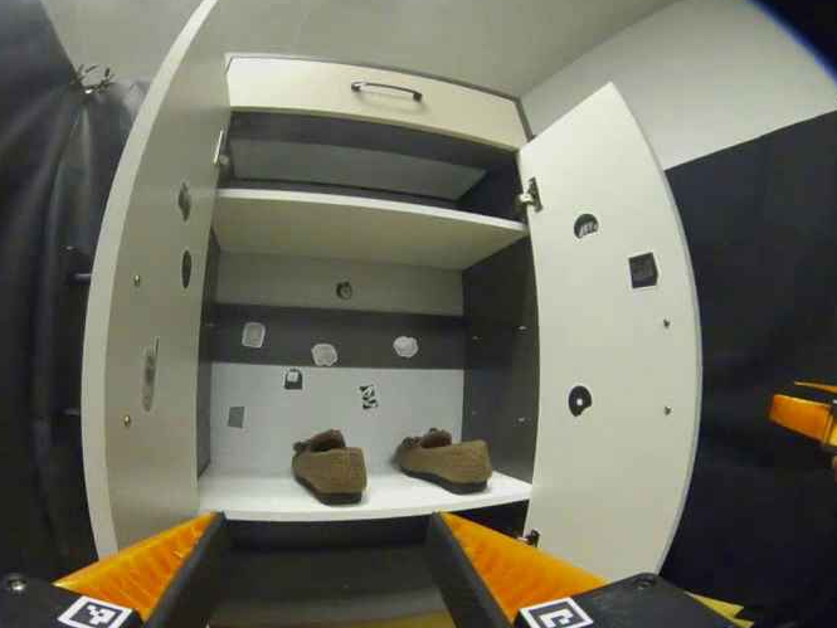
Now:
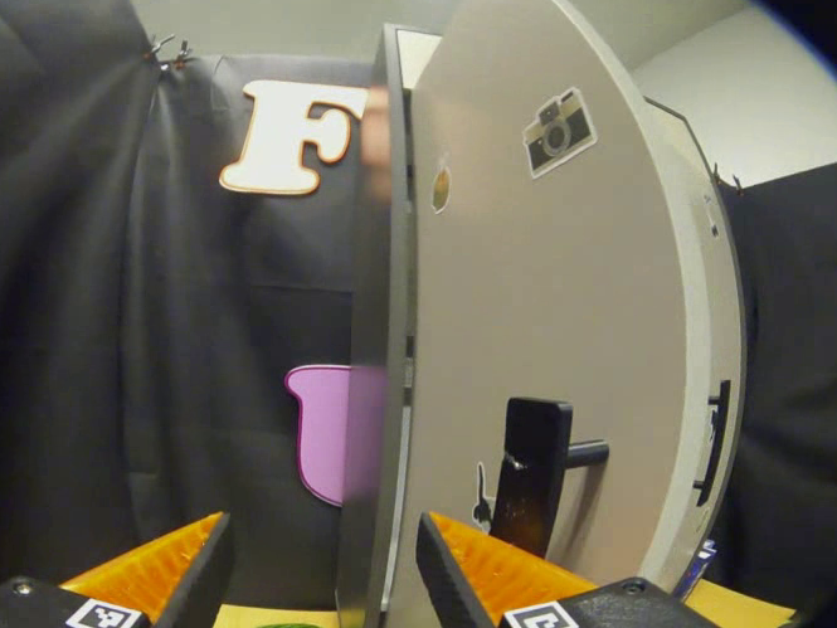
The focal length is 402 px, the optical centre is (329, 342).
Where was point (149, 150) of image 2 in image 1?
[68, 164]
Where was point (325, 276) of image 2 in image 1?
hidden
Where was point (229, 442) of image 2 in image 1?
hidden
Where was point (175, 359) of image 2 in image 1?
[76, 331]
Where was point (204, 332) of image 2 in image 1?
hidden
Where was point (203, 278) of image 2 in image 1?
hidden
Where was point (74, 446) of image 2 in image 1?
out of view
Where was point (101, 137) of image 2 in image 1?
[28, 156]
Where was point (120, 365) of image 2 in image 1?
[32, 333]
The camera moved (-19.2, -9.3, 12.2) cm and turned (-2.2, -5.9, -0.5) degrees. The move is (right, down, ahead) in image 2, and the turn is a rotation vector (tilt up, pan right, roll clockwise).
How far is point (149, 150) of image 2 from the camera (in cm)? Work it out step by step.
Same point in image 1: (68, 164)
Lens distortion: too large to triangulate
Depth ≈ 63.2 cm
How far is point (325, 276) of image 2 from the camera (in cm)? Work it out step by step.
Same point in image 1: hidden, so can't triangulate
Depth ≈ 67.2 cm
